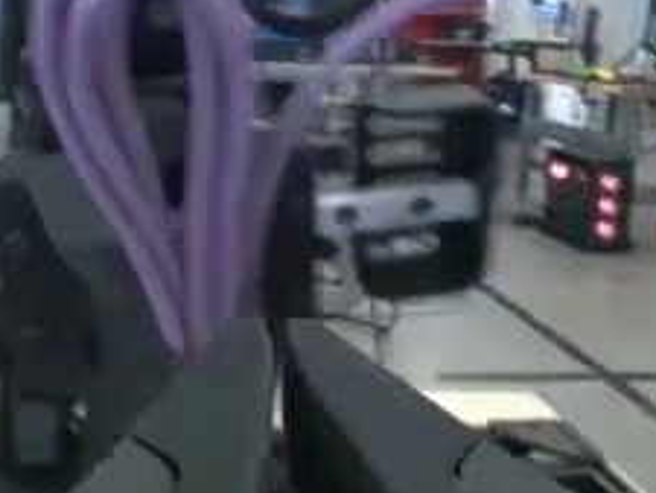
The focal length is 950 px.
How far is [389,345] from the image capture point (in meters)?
3.316

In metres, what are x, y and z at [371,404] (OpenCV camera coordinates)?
(0.003, 0.014, 0.085)

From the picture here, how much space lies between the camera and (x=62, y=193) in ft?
0.680

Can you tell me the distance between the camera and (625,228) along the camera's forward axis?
453.9 centimetres

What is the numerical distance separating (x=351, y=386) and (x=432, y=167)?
171 mm

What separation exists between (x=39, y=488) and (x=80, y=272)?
1.346ft

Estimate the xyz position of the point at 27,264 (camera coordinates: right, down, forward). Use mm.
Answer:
(-68, 4, 209)

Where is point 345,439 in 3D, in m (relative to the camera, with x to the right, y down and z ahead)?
(0.001, 0.016, 0.081)

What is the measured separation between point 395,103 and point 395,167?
1.8 centimetres

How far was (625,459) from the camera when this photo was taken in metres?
2.654

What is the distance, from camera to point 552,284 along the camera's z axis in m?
4.093

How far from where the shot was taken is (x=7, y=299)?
0.219m

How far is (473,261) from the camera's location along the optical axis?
0.862 ft

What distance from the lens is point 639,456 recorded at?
2683mm

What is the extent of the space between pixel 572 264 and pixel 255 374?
175.47 inches

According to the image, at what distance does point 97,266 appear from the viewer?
0.659 ft
